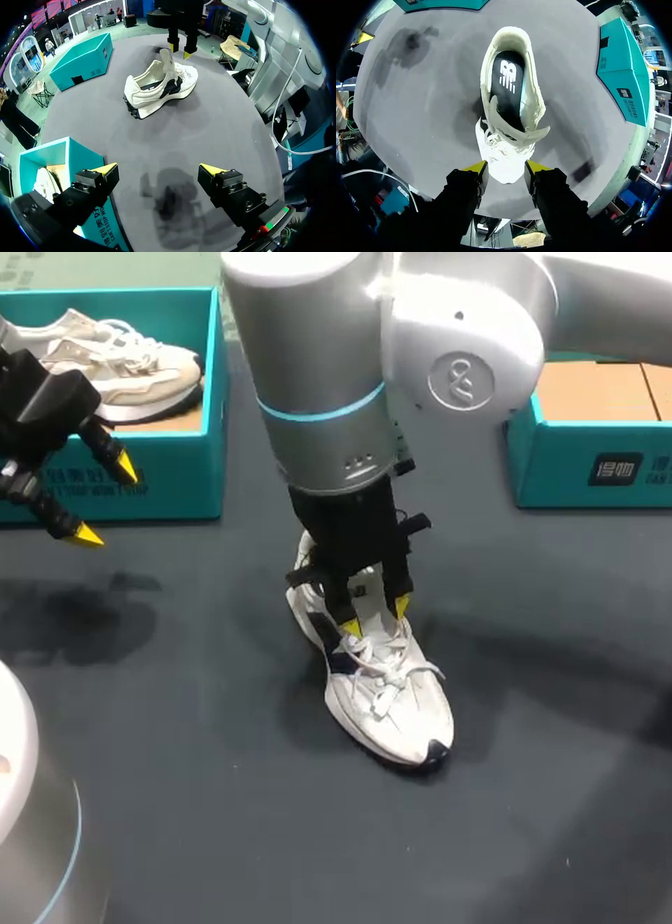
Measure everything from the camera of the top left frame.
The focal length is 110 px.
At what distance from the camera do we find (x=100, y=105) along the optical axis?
0.345m

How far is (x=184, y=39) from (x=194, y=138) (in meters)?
0.828

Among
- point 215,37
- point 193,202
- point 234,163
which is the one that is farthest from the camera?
point 215,37

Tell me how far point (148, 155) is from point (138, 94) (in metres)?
0.155

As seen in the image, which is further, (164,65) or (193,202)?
(164,65)

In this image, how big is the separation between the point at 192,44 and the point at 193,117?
210 millimetres

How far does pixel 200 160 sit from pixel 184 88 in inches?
8.86

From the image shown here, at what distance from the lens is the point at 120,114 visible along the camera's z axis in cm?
32.8

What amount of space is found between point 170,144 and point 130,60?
0.478 m

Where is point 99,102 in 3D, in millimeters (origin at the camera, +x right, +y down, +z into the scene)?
(-234, -84, 351)

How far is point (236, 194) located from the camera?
0.051 m

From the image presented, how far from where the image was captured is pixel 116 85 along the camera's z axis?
393 millimetres

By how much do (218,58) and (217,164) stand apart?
252.4 cm

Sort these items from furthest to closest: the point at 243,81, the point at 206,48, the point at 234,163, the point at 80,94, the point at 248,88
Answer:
the point at 206,48, the point at 243,81, the point at 248,88, the point at 80,94, the point at 234,163

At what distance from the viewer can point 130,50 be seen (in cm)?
55.1

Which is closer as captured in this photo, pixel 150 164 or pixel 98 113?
pixel 150 164

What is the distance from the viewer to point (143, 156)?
10.70 inches

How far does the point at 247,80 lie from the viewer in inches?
32.16

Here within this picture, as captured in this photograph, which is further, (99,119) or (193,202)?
(99,119)

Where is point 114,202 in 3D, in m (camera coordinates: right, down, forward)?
(-0.125, 0.193, 0.208)

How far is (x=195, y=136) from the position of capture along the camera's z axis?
0.991ft

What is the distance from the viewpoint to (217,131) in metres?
0.310

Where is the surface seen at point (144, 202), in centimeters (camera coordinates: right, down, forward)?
(-4.8, 18.4, 21.5)
